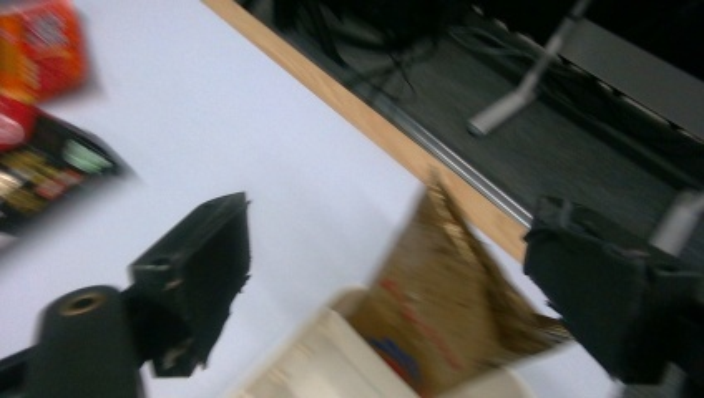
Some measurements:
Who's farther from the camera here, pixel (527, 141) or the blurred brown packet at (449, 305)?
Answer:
pixel (527, 141)
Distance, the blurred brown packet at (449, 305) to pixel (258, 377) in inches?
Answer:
5.6 inches
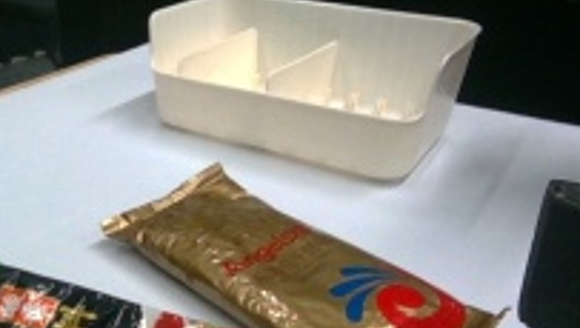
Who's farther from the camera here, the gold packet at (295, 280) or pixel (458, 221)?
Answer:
pixel (458, 221)
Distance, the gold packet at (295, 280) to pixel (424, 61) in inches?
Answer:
11.4 inches
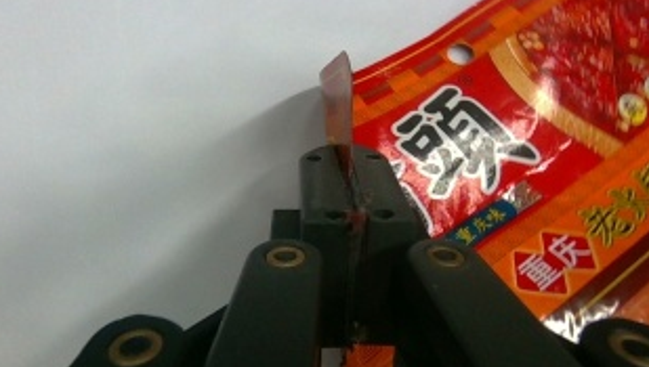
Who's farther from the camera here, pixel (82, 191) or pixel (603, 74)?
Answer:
pixel (603, 74)
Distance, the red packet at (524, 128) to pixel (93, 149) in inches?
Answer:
4.6 inches
